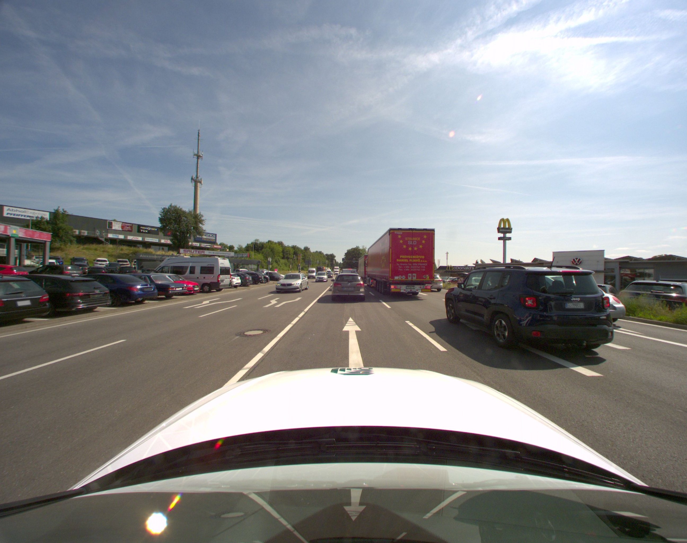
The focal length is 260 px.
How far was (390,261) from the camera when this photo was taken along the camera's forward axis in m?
14.6

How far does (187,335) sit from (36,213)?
81954 mm

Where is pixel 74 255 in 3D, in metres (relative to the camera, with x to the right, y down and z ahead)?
(-55.25, -2.97, 51.84)

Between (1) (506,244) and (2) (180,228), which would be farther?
(2) (180,228)

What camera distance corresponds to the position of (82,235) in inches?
2373

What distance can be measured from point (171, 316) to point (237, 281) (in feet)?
53.9

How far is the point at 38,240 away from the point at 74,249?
38122 millimetres

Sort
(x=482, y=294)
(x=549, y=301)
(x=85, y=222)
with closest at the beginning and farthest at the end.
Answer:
(x=549, y=301)
(x=482, y=294)
(x=85, y=222)

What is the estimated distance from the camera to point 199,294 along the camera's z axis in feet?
55.6

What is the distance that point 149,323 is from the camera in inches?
309

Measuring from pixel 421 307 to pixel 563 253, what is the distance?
2989cm

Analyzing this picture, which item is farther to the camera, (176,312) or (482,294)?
(176,312)

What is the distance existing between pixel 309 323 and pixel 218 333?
233 centimetres

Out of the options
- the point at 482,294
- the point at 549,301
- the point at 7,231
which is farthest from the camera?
the point at 7,231

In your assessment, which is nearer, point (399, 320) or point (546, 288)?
point (546, 288)

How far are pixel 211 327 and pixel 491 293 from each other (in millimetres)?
7216

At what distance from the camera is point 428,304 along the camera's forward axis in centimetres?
1185

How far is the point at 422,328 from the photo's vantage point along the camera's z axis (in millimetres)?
6696

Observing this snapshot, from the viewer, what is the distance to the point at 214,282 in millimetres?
19307

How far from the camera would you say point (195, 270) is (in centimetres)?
1932

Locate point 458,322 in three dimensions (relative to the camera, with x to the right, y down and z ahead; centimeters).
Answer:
(320, 152, 750)

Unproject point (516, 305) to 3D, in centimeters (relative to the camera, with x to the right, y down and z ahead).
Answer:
(310, 64, 472)

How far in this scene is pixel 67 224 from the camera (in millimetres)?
52874
